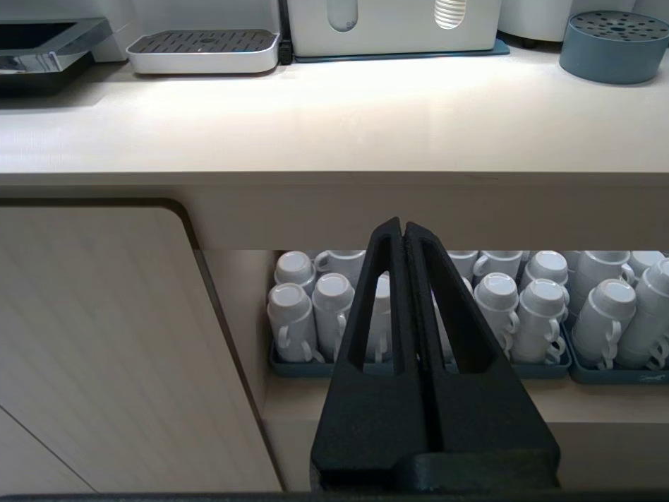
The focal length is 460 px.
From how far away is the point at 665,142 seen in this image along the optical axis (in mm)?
438

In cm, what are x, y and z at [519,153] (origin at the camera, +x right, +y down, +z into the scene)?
(17.8, -9.4, 43.4)

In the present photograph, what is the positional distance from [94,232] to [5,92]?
0.25 metres

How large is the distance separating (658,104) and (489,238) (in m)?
0.26

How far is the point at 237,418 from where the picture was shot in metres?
0.75

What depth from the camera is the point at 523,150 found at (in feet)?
1.45

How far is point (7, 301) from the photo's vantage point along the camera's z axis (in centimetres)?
57.8

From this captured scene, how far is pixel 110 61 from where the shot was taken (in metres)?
0.66

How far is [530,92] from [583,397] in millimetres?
547

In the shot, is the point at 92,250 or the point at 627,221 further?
the point at 92,250

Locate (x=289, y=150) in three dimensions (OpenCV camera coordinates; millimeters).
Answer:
(-44, -99, 459)

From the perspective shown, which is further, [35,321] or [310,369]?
[310,369]

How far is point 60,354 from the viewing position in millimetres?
651

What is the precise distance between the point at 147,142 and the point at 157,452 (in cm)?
63.1

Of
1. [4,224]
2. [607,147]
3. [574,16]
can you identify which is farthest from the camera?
[574,16]

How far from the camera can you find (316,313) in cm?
78.0

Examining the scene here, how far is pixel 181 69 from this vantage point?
0.61 m

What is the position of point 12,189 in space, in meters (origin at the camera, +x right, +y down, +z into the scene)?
(-0.312, -0.060, 0.467)

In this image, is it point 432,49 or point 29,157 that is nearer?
point 29,157

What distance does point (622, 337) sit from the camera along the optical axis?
77.6 centimetres

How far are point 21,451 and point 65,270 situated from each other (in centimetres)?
59.3

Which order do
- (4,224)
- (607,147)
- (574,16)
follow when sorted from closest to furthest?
(607,147) → (4,224) → (574,16)

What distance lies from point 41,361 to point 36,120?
338 mm
